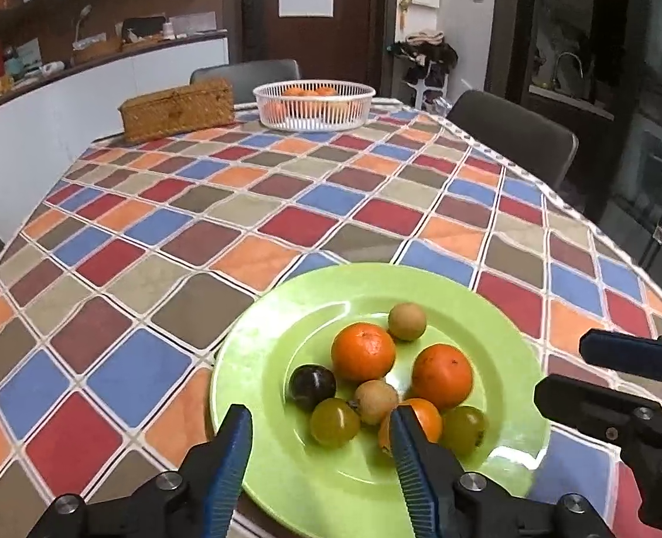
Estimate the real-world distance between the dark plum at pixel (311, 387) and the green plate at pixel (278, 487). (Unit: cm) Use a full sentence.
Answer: A straight line from the dark plum at pixel (311, 387) to the green plate at pixel (278, 487) would be 6.0 cm long.
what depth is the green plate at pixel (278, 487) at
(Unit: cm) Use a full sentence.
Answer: Along the camera's viewing axis, the green plate at pixel (278, 487) is 15.4 cm out.
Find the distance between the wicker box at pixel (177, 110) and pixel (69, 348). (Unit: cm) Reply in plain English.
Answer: Straight-line distance, the wicker box at pixel (177, 110) to pixel (69, 348): 61.1 cm.
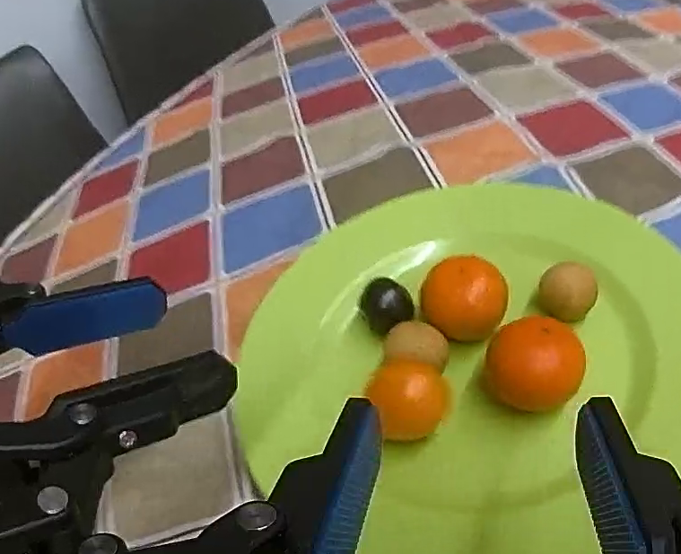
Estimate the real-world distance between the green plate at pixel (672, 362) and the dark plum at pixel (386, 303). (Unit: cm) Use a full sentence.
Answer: A straight line from the green plate at pixel (672, 362) to the dark plum at pixel (386, 303) would be 12.9 cm long.
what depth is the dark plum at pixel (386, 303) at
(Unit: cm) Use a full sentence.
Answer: Along the camera's viewing axis, the dark plum at pixel (386, 303) is 25.0 cm out.
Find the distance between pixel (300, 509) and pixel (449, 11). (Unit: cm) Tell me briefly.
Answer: Straight-line distance, pixel (300, 509) to pixel (449, 11): 63.3 cm.
